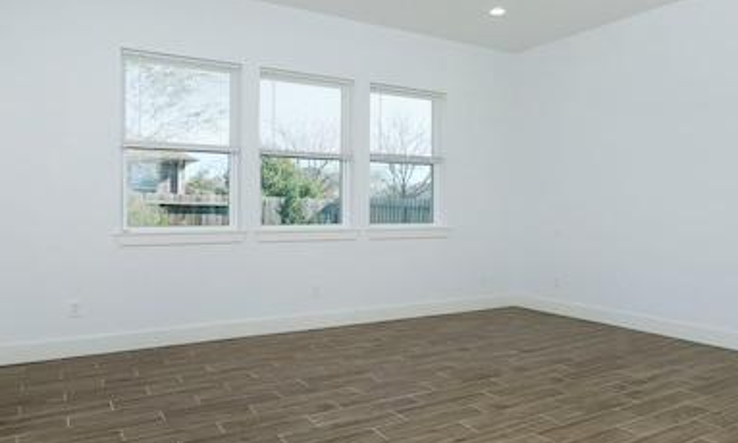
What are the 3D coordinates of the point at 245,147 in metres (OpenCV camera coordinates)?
(-1.05, -0.65, 4.97)

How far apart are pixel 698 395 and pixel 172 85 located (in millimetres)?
4478

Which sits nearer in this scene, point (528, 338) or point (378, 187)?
point (528, 338)

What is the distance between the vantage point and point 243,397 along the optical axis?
338 centimetres

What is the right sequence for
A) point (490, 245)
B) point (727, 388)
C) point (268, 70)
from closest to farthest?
point (727, 388) < point (268, 70) < point (490, 245)

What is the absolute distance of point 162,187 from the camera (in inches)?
188

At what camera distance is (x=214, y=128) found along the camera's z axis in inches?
195

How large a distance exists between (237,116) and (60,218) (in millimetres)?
1576

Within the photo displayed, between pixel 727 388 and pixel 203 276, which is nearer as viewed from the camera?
pixel 727 388

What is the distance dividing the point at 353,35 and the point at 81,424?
3.96 m

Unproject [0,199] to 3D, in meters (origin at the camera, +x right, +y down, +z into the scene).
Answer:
(-2.54, -0.16, 4.15)

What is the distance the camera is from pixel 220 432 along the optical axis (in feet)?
9.42

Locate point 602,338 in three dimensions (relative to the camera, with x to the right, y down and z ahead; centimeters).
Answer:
(203, 101, 476)

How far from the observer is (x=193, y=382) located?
3.68 m

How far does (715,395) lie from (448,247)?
316cm

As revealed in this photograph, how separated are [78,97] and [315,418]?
3.03 m

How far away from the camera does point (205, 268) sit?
4.80 meters

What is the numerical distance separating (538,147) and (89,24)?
173 inches

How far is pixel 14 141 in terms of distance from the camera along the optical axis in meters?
4.19

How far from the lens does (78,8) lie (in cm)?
435

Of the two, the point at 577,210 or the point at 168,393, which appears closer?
the point at 168,393

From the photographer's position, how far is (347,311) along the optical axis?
542cm

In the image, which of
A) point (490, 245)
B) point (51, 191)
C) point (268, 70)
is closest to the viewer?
point (51, 191)
